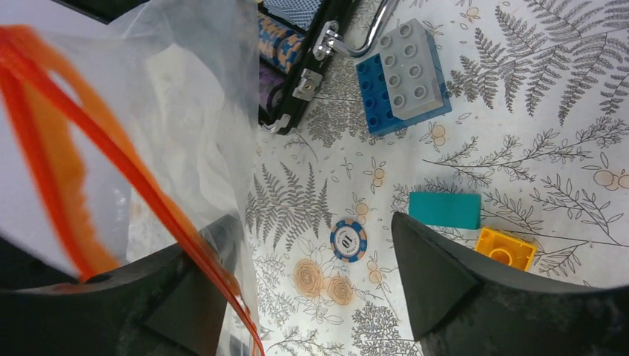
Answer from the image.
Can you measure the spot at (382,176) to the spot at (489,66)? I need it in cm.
11.6cm
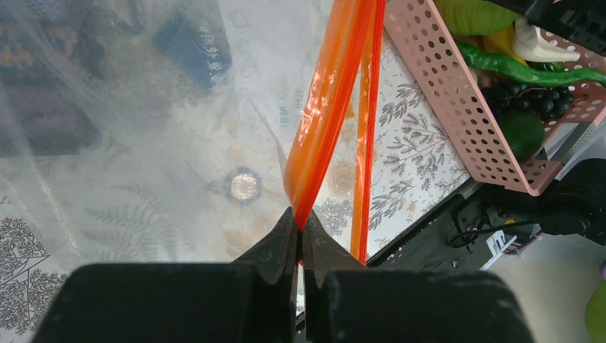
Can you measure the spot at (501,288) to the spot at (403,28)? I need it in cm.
36.6cm
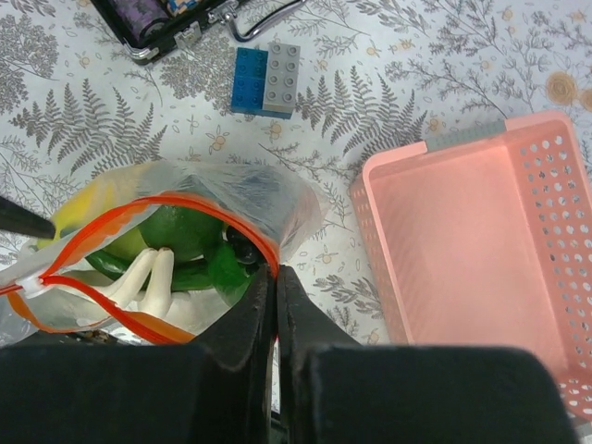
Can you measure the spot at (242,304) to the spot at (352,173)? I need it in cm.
35.5cm
